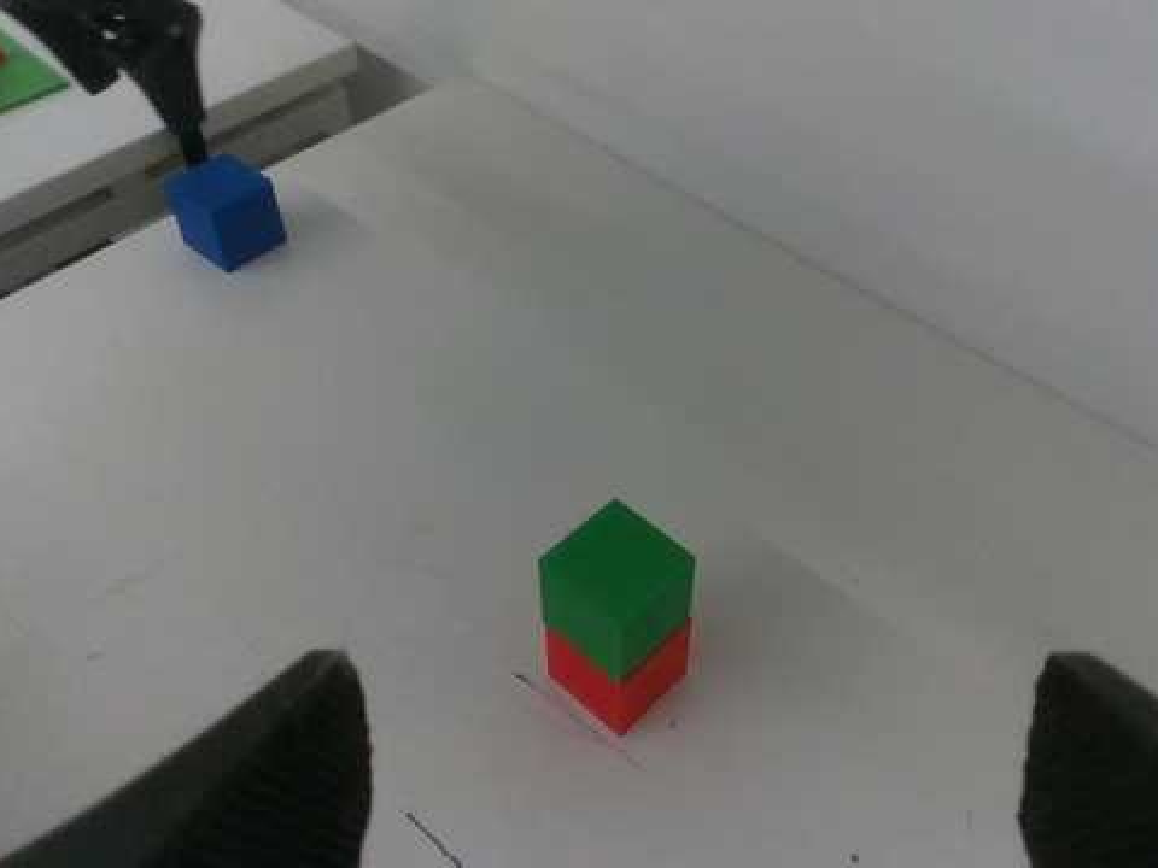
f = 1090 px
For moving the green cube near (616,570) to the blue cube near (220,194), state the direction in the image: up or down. up
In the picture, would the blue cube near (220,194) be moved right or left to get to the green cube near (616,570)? right
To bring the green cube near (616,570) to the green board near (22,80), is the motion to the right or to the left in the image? left
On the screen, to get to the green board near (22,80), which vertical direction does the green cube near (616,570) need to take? up
